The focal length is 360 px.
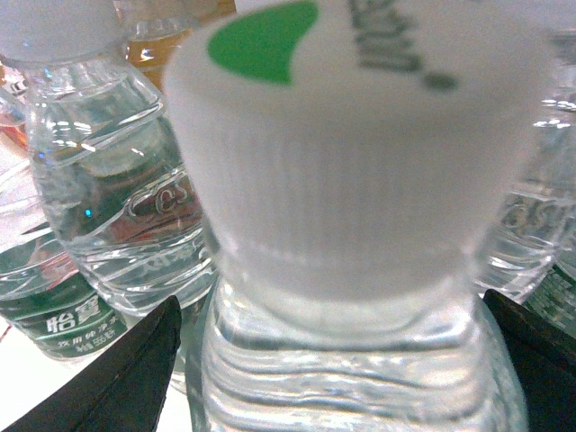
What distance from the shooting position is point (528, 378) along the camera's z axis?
0.082m

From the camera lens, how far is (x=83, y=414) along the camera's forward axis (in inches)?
2.42

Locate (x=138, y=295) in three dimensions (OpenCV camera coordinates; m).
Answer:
(-0.057, 0.025, 0.129)

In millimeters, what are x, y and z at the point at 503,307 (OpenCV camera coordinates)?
(52, 20, 89)

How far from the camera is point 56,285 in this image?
0.152 metres

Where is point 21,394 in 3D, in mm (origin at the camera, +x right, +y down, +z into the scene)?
(-187, 116, 245)

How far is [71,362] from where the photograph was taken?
18.7 centimetres

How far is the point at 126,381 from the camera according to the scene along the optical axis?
72 mm

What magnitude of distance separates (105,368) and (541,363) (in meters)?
0.092

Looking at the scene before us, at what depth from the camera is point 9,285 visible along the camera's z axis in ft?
0.480

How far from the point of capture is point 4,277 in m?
0.144

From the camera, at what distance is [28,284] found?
0.484 feet

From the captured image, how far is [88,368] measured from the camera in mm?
72
